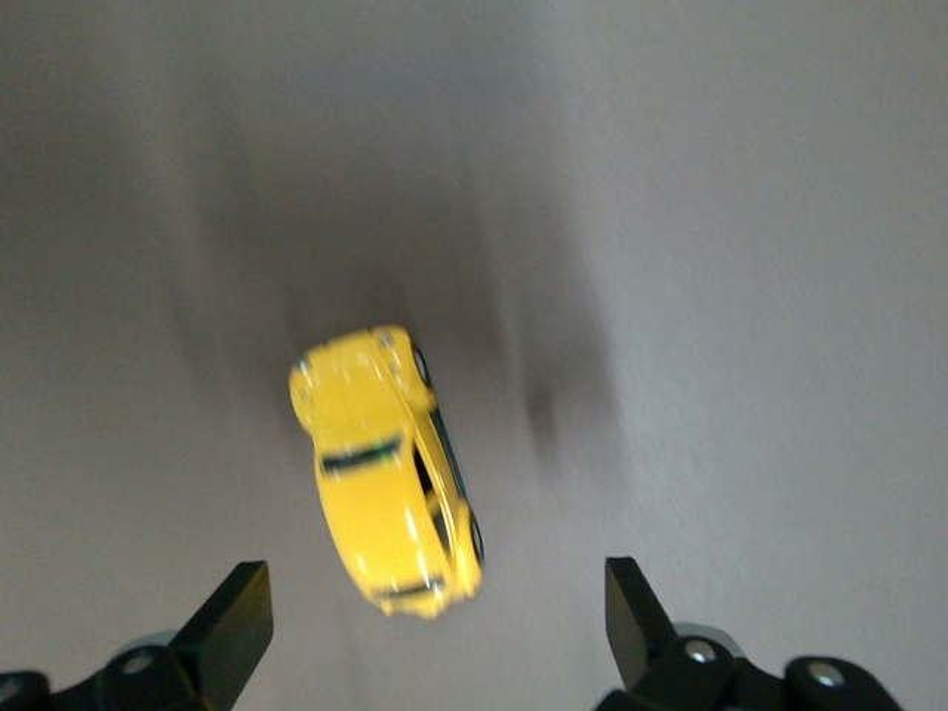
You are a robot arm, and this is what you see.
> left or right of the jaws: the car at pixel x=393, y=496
Left.
